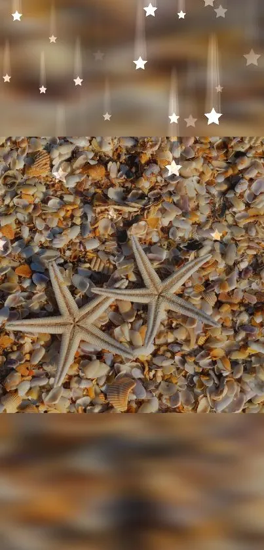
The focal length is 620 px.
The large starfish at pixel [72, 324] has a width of 4 inches.
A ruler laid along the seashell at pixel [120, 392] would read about 1 inch.
